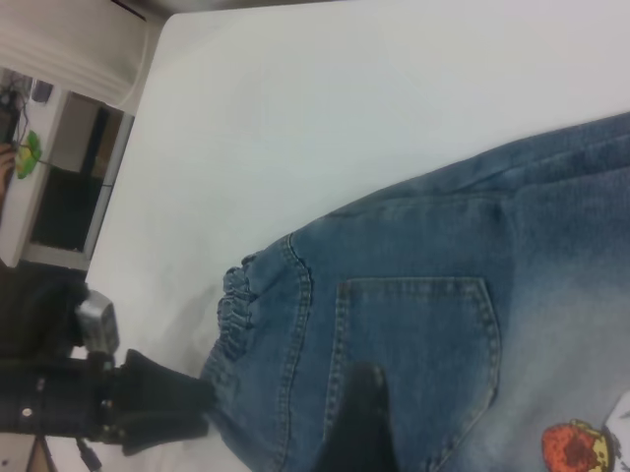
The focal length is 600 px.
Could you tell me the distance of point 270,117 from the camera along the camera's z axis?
55.3cm

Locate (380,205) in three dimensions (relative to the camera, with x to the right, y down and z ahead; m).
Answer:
(0.048, -0.025, 0.403)

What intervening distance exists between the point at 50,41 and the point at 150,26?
134 mm

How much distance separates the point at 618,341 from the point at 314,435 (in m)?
0.21

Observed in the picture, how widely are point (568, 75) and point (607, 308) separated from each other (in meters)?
0.14

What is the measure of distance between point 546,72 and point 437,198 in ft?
0.31

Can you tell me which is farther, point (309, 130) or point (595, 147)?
point (309, 130)

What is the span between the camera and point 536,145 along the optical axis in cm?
32.7

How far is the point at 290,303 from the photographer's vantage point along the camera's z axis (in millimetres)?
445

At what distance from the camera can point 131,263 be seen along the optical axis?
0.71 metres

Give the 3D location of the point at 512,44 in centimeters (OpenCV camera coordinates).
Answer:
(12.4, -12.1, 37.1)

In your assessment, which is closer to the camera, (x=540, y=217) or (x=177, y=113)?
(x=540, y=217)

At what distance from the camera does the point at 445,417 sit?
0.34 metres

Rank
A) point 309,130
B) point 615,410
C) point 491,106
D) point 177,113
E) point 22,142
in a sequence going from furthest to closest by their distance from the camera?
point 22,142
point 177,113
point 309,130
point 491,106
point 615,410

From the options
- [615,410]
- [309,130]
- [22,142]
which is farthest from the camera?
[22,142]

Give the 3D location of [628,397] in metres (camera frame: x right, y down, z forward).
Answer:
(0.145, 0.071, 0.274)

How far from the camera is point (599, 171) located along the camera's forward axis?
0.997 feet

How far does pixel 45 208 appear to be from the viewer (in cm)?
177.4

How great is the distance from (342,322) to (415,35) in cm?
21.3

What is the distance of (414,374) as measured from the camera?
0.36 m

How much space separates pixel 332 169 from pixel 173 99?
32.2cm

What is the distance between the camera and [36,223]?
177.1 cm

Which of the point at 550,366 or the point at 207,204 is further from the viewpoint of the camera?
the point at 207,204
